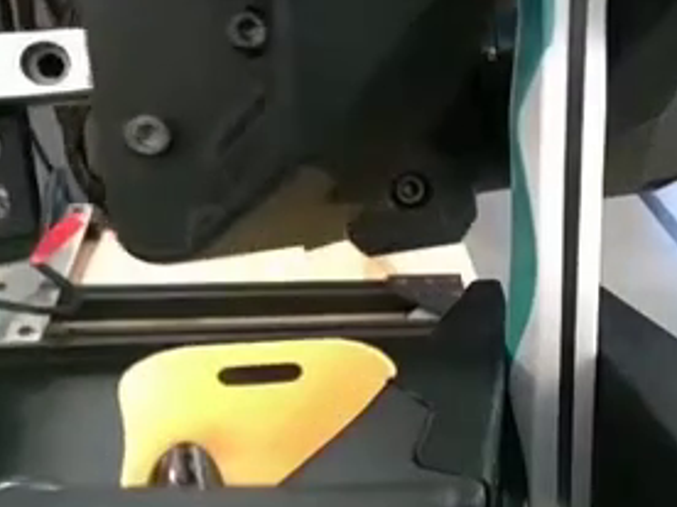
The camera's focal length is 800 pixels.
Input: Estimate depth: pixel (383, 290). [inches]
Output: 25 inches.
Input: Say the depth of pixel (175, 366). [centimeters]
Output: It's roughly 46 centimeters from the lens.
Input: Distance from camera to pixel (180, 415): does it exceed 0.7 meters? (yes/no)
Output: no
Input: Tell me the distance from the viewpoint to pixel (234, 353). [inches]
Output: That's 19 inches.
